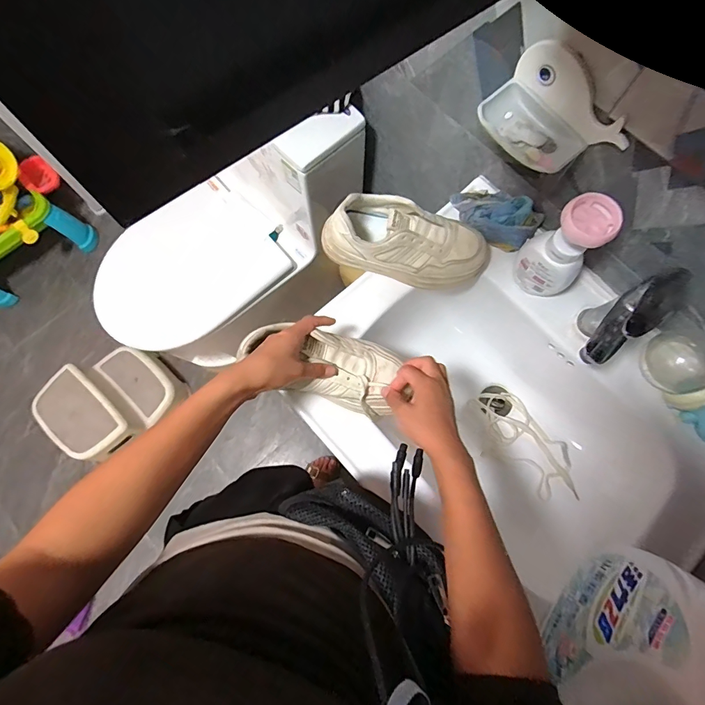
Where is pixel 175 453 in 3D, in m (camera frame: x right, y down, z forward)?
(-0.168, 0.097, 0.378)

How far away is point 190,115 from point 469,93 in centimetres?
48.7

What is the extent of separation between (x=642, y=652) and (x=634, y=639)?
14 mm

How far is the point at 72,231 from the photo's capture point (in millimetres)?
1268

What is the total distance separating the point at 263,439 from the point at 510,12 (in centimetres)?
114.1

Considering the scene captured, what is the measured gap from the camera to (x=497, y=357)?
2.274 ft

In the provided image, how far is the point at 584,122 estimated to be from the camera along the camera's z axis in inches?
18.16

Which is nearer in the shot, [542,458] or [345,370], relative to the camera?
[345,370]

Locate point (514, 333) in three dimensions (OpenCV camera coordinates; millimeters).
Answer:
(274, -32, 671)

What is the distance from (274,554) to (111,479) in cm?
15.5

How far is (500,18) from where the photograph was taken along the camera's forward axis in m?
0.46

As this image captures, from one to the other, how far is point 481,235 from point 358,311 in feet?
0.71

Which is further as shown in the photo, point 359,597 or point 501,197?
point 501,197

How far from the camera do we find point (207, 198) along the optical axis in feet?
3.09

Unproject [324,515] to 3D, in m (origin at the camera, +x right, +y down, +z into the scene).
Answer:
(-0.028, 0.167, 0.404)

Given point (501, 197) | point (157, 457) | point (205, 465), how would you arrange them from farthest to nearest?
point (205, 465) → point (501, 197) → point (157, 457)

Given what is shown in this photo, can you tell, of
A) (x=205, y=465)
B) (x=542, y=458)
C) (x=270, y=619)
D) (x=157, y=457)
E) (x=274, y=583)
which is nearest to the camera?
(x=270, y=619)

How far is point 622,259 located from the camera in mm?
544

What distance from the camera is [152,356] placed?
4.119 feet

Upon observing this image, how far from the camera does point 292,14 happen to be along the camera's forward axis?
0.21 meters

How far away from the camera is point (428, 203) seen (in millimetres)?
779

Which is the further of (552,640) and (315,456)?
(315,456)

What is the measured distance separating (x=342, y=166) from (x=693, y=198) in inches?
21.66
